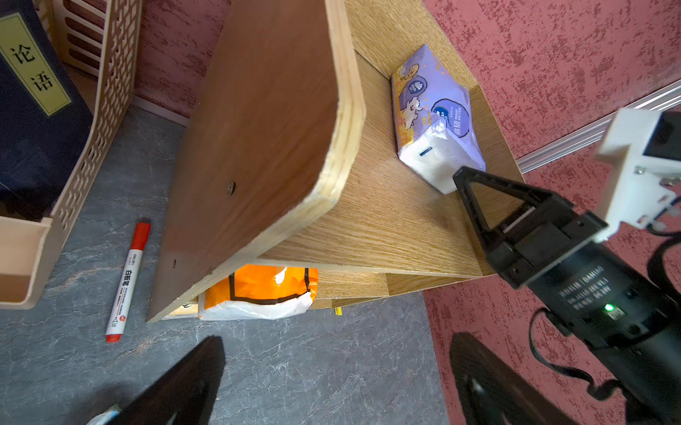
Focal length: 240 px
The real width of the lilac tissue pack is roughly 85 millimetres.
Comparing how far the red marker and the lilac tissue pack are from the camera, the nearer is the lilac tissue pack.
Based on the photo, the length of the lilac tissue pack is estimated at 167 millimetres.
